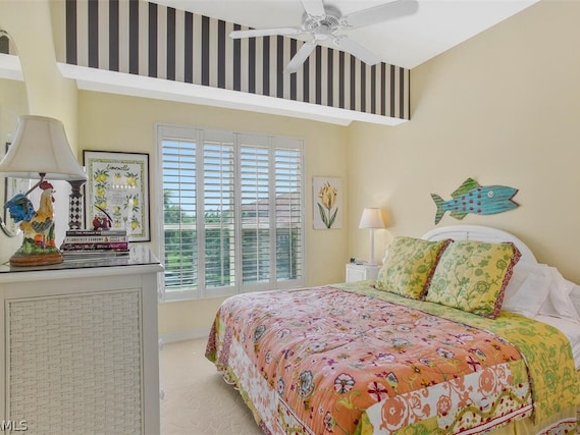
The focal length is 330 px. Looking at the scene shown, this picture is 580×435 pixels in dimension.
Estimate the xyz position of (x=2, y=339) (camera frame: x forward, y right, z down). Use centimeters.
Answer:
(102, -91, 39)

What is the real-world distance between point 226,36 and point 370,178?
96.3 inches

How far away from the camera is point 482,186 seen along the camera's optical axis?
2.98 metres

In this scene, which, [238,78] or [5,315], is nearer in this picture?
[5,315]

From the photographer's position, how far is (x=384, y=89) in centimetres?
353

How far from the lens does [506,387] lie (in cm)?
168

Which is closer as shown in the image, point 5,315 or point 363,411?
point 5,315

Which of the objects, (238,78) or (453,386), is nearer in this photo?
(453,386)

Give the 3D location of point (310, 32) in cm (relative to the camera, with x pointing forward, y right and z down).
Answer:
(217, 13, -122)

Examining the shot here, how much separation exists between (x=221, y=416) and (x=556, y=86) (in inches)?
134

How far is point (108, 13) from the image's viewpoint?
93.6 inches

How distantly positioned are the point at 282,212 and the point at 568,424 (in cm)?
314

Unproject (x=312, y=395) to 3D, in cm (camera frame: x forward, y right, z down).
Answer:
(148, 10, 79)

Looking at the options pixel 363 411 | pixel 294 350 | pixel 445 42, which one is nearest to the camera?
pixel 363 411

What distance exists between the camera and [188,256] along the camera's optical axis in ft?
12.3

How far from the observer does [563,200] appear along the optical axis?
8.01 ft

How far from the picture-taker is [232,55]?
9.17ft

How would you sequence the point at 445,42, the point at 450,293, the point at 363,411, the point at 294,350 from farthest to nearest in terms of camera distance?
the point at 445,42
the point at 450,293
the point at 294,350
the point at 363,411

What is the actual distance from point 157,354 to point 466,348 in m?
1.48

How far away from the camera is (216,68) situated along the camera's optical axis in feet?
9.00

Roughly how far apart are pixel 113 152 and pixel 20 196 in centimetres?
249

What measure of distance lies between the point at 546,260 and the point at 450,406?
168 cm

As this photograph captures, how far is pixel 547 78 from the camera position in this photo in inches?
99.8
